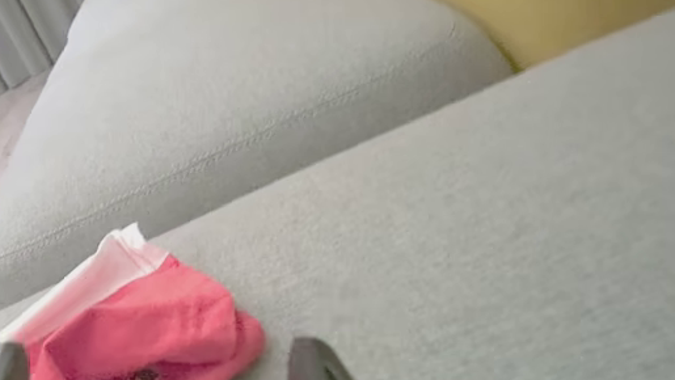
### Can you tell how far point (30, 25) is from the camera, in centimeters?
343.8 centimeters

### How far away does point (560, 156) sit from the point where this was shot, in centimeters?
31.6 centimeters

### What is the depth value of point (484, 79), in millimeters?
636 millimeters

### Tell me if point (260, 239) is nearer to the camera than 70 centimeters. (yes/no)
Yes

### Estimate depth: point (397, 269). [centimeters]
27.5 centimeters

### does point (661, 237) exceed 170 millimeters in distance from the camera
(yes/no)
Yes

